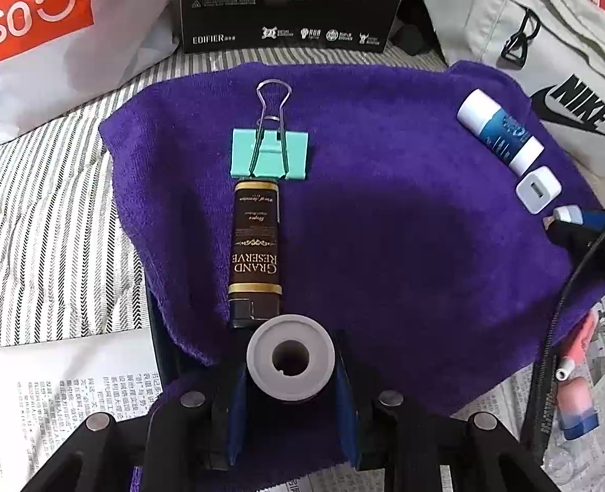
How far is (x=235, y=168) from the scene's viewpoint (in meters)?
0.167

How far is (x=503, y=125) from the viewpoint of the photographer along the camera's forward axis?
20.2 cm

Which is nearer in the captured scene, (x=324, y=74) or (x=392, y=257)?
(x=392, y=257)

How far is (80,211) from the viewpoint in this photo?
0.154 meters

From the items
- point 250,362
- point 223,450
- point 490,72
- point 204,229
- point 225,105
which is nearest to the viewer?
point 223,450

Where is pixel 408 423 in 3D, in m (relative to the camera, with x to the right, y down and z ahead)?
(0.027, 0.044, 0.067)

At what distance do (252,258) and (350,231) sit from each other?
55 mm

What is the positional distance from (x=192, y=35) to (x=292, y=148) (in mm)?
179

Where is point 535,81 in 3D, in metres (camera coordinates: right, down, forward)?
(0.242, -0.172, 0.228)

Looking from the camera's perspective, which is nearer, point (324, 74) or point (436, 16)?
point (324, 74)

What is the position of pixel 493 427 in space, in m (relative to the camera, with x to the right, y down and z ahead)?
(0.050, 0.046, 0.061)

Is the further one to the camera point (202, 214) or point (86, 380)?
point (202, 214)

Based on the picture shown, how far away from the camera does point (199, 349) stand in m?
0.103

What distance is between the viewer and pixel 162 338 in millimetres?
97

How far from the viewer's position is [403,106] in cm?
22.4

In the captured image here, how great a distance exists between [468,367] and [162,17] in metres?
0.336

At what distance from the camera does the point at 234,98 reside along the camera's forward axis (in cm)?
17.9

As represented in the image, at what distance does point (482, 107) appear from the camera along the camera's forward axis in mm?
209

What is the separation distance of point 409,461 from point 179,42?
334mm

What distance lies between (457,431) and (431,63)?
38.1 cm

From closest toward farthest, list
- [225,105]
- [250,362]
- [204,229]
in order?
[250,362]
[204,229]
[225,105]

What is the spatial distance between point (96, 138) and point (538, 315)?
1.060 ft

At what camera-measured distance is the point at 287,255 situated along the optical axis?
152 millimetres
